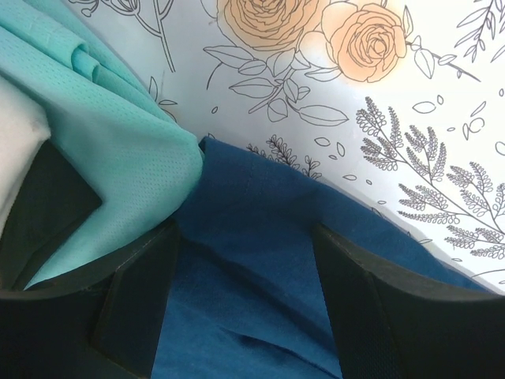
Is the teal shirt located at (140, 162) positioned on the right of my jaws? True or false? false
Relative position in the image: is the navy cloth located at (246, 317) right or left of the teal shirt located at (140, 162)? right
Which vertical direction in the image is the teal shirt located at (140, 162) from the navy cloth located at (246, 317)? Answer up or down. up
